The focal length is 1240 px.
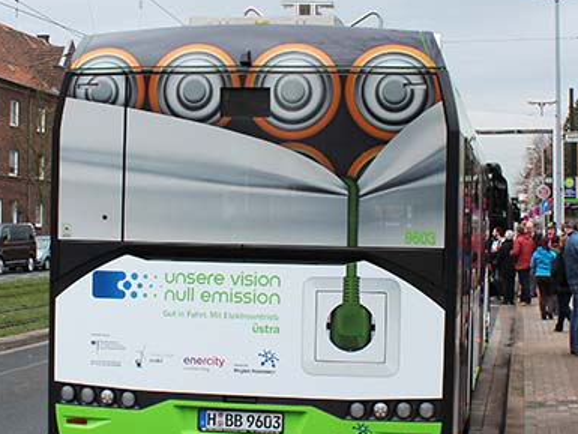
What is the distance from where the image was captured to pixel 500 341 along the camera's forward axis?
751 inches

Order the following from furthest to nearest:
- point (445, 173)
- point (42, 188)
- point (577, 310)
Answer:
point (42, 188)
point (577, 310)
point (445, 173)

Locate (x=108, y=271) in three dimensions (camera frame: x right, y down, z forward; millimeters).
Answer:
(-1100, 328, 7608)

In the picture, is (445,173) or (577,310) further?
(577,310)

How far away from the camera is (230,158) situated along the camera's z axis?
24.7ft

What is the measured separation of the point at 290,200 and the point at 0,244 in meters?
39.4

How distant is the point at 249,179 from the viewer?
7477mm

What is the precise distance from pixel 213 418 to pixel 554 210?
118 ft

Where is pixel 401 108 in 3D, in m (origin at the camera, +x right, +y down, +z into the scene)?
(0.67, -0.64, 7.35)

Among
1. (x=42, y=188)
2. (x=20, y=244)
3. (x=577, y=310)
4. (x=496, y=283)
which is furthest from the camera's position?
(x=42, y=188)

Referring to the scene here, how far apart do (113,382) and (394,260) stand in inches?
73.6

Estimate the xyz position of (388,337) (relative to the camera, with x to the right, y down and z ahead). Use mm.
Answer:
(577, 697, 7281)

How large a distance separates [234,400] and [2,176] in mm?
59088

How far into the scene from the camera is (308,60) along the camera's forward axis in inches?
295

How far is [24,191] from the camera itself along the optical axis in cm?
6690

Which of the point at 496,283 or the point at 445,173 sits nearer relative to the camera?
the point at 445,173

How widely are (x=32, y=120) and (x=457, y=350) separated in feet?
202

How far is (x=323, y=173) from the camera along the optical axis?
741 cm

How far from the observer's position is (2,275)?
43629mm

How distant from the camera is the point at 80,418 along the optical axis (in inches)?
301

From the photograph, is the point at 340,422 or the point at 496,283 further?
the point at 496,283

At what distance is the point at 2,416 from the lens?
11.1m

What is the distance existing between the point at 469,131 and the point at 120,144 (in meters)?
2.70
